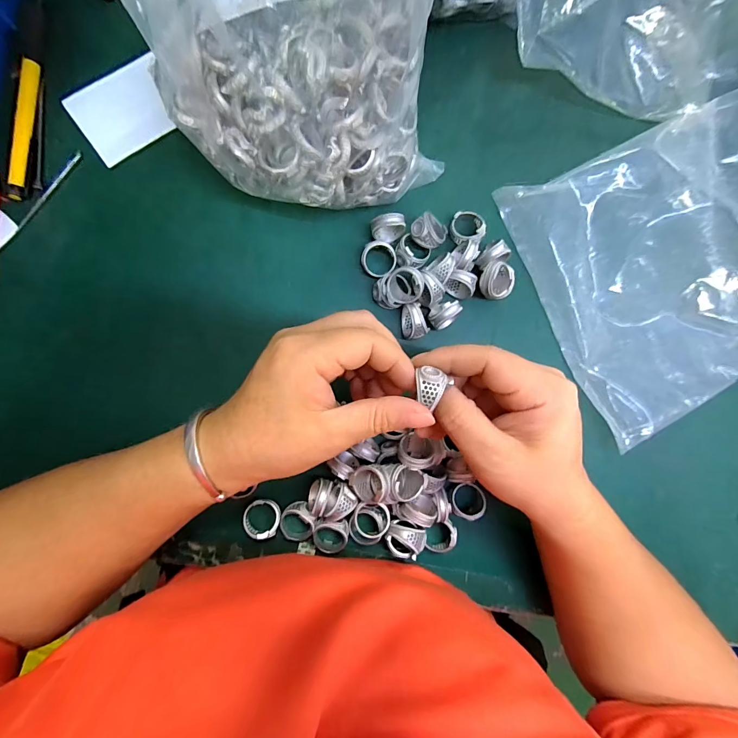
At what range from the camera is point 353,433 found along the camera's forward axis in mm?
185

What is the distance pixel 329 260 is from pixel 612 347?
227 millimetres

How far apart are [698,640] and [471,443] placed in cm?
19.2

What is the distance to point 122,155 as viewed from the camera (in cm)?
25.0

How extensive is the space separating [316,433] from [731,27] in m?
0.426

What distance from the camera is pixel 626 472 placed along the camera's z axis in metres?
0.282

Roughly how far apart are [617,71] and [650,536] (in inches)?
13.86

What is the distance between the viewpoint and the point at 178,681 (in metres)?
0.148

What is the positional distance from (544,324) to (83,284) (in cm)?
33.0

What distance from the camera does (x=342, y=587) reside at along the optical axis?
199mm

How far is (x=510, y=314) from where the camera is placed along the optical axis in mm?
286

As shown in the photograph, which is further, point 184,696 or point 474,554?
point 474,554

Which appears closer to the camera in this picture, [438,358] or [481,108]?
[438,358]

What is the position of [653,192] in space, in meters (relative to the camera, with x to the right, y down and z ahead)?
(0.199, -0.123, 0.258)

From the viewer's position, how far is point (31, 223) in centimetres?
24.5

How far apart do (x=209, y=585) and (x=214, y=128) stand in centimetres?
24.8

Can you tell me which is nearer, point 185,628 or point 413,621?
point 185,628

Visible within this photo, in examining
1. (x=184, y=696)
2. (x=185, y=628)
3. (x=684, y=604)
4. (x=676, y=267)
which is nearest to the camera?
(x=184, y=696)

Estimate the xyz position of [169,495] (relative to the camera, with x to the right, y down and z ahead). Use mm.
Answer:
(-100, 63, 184)

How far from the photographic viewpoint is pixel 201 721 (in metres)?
0.140

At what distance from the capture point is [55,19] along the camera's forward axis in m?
0.241

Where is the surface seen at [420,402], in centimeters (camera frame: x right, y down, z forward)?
(2.7, 1.7, 19.3)

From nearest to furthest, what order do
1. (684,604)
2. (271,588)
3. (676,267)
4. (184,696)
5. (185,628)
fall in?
1. (184,696)
2. (185,628)
3. (271,588)
4. (684,604)
5. (676,267)
